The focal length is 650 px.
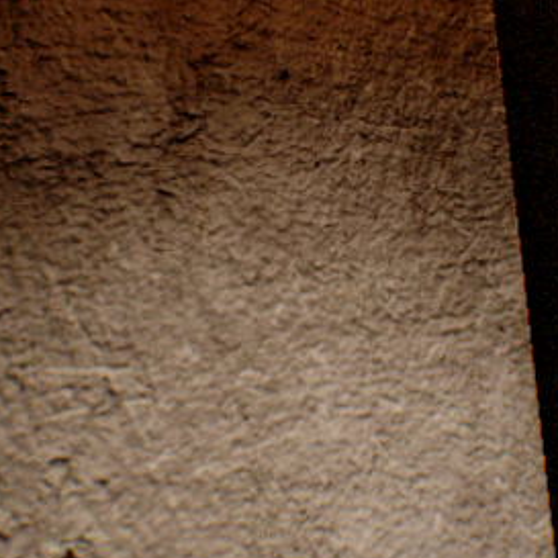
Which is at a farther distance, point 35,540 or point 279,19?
point 279,19

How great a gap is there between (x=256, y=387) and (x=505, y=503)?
69 cm

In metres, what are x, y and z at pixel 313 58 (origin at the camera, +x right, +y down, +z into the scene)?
(0.09, -0.58, 1.65)

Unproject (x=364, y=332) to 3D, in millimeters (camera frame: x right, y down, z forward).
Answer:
(218, 119, 1646)

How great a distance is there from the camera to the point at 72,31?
1530mm

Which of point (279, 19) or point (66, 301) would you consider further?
point (279, 19)

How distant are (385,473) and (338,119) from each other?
87 cm

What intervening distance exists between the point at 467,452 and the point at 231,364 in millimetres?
628

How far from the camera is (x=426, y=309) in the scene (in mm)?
1680

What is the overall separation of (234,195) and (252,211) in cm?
6

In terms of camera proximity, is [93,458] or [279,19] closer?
[93,458]

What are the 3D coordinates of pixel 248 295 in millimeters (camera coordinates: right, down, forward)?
(-66, 27, 1593)

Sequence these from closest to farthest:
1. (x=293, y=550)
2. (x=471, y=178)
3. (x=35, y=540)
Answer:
(x=35, y=540), (x=293, y=550), (x=471, y=178)

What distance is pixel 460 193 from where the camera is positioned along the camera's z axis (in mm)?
1713

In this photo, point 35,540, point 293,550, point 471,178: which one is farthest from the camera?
point 471,178

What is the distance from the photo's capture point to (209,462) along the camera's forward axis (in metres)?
1.56

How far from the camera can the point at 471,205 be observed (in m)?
1.72

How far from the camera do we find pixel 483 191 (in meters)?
1.73

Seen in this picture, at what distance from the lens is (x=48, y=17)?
1521 millimetres

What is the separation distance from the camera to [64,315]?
1514mm

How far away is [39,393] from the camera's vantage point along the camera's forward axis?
1.50m

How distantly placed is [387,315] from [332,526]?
1.60ft

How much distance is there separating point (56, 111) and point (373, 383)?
3.24 feet
